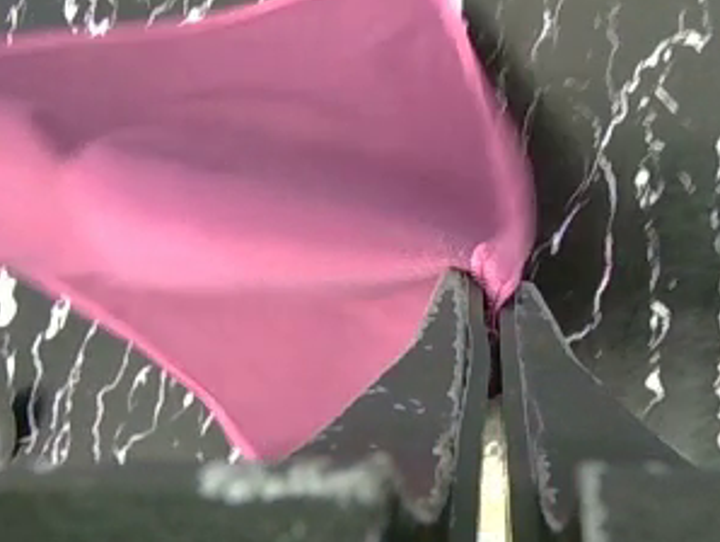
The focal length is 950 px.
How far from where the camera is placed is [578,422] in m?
0.088

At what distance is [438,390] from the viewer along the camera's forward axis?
0.098m

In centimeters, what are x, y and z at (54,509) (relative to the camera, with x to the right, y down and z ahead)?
(-1.1, 0.8, 3.7)

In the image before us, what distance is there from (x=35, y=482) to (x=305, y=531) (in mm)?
10

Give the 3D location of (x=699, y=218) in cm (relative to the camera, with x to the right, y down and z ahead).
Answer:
(17.2, -2.6, 46.2)

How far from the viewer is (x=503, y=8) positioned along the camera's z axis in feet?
1.768

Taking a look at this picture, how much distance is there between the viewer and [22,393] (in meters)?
0.657

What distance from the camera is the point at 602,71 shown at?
0.502 metres

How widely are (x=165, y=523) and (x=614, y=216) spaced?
47.1 centimetres

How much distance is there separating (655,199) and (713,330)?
74 mm

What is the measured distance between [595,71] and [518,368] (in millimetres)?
432

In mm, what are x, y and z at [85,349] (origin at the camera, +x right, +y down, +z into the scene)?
(-171, 48, 640)

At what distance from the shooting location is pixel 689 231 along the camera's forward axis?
463mm

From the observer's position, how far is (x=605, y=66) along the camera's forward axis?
1.645 ft

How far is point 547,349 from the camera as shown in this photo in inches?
4.31

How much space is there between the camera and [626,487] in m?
0.034

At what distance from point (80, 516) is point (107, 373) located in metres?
0.610
